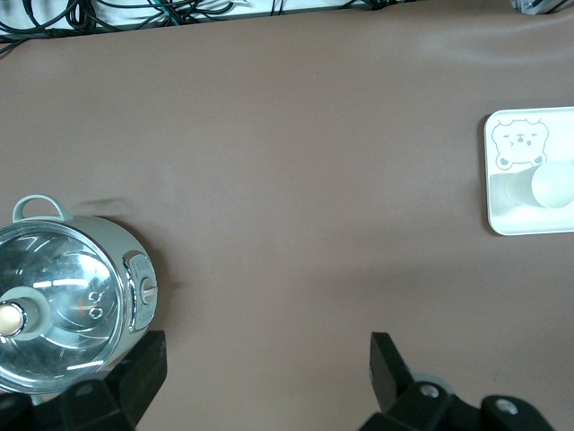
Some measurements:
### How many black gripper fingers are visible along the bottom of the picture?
There are two black gripper fingers visible.

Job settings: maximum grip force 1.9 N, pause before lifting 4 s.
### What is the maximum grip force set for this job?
1.9 N

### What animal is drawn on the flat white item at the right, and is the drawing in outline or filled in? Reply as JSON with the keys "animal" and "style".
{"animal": "bear", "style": "outline"}

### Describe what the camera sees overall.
The camera looks down on a plain brownish surface with a pale electric pot with a clear lid on the left and a white tray holding a small white cup on the right. Two black gripper fingers reach in from the bottom edge. Dark cables lie across a white area along the top.

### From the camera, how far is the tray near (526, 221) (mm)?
616 mm

